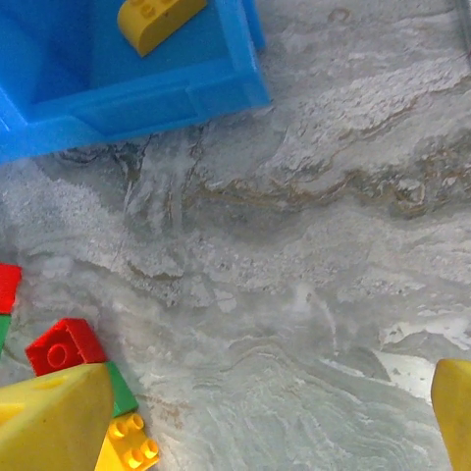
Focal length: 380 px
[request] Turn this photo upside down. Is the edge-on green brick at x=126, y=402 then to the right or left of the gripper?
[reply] right
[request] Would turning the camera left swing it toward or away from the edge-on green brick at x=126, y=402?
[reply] toward
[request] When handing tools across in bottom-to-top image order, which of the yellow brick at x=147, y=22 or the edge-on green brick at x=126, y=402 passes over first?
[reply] the edge-on green brick
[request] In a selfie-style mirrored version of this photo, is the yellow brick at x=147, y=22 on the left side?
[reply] no
